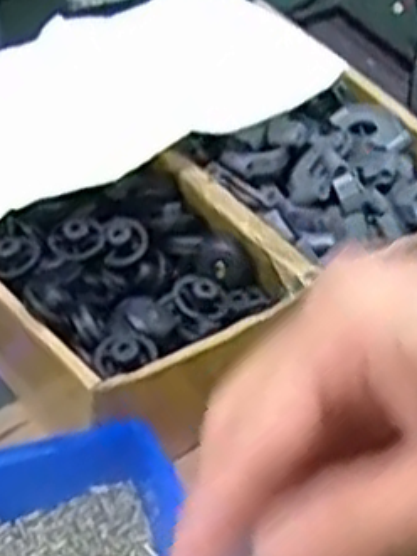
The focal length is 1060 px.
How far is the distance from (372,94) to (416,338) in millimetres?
289

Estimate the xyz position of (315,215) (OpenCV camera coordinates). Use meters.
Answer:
(0.046, -0.026, 0.469)

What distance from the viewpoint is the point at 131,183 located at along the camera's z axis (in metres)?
0.468

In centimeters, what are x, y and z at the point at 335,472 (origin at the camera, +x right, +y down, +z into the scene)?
(2.9, 4.5, 24.2)

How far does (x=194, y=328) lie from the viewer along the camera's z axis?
1.372 feet

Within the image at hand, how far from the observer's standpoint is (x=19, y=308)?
0.407 meters

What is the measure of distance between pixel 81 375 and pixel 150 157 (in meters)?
0.109

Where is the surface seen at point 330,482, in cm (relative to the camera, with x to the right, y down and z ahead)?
(2.8, 4.8, 24.3)

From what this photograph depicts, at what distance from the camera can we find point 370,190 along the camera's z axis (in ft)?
1.524

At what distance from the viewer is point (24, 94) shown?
0.505m

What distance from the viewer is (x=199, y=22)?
521 mm

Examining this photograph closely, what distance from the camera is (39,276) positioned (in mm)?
422

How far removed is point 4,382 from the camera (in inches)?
18.57

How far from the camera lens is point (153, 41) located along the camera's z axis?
0.520m
